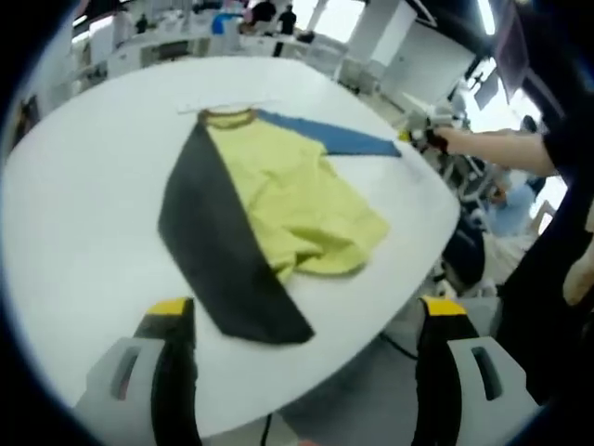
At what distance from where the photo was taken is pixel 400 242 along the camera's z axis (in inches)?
13.51

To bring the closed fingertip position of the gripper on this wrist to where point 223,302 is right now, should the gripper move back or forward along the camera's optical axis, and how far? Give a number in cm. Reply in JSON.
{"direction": "forward", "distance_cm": 6.3}

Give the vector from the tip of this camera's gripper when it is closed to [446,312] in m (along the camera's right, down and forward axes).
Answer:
(0.076, -0.001, -0.051)

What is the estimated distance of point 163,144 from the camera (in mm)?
290

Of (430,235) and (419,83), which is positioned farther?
(419,83)

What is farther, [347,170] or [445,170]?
[445,170]

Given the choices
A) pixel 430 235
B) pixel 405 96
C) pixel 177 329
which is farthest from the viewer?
pixel 405 96

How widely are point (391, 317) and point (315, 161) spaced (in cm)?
29.7

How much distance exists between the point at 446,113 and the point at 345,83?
3233mm

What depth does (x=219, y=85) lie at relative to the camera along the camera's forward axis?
0.473m

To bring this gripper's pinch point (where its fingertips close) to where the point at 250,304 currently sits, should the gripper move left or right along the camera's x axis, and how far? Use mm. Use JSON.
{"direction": "left", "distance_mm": 55}

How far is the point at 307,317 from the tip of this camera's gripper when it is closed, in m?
0.120

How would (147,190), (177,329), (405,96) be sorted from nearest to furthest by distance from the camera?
1. (177,329)
2. (147,190)
3. (405,96)

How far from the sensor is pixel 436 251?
1.203 ft

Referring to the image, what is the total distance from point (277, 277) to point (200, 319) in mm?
105

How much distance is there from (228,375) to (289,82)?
844 mm

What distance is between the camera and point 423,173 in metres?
0.554

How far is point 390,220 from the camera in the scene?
1.198 feet

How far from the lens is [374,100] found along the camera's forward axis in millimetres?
3472

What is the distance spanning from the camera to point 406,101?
3591mm

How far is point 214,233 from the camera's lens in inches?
8.39

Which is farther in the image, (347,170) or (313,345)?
(347,170)

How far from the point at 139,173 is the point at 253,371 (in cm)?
34.0

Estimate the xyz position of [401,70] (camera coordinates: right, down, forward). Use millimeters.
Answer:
(2278, -3452, 3249)

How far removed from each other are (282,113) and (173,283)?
1.491ft

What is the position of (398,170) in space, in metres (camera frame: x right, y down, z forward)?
(0.261, -0.130, 0.493)

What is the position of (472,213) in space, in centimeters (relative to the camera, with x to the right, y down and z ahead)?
(110.0, -2.7, 94.0)
